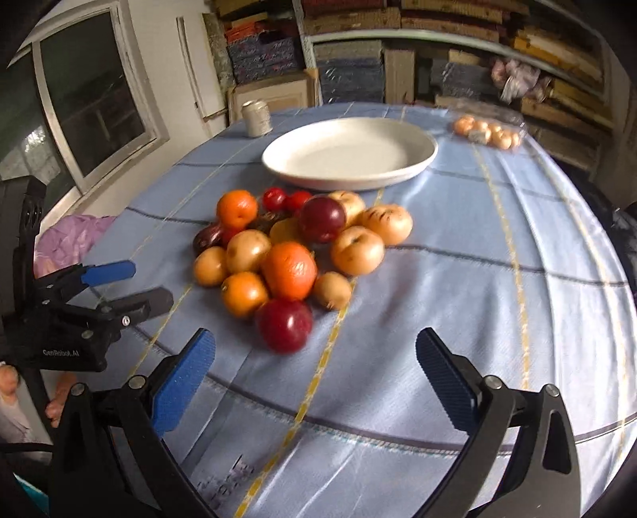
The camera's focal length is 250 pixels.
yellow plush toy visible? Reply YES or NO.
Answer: NO
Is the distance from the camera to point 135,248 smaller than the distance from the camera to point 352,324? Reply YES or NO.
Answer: NO
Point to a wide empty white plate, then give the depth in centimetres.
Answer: 350,153, 36 centimeters
